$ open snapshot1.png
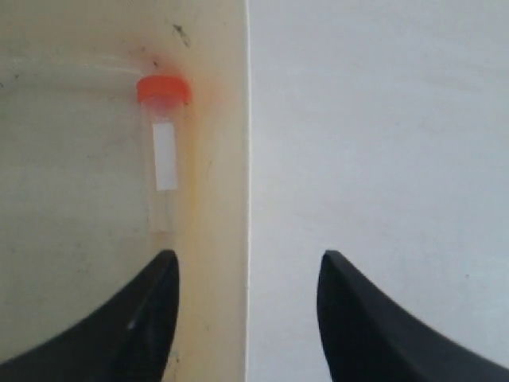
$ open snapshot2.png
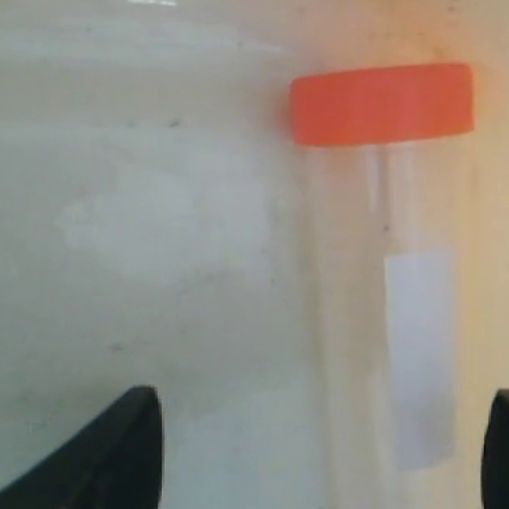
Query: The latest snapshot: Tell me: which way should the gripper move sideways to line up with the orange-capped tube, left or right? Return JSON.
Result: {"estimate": "right"}
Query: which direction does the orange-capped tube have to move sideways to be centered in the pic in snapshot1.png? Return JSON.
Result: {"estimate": "right"}
